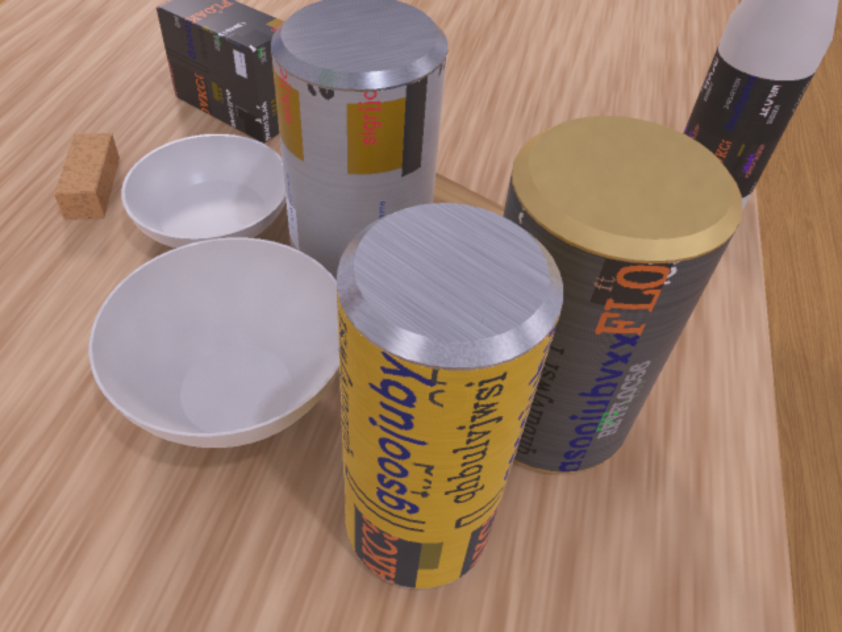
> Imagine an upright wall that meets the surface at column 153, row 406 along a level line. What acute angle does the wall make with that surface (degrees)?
38
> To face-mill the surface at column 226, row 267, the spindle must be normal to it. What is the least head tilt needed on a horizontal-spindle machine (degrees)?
25
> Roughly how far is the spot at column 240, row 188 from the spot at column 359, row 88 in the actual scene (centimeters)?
15
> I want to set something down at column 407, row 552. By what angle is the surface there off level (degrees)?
90
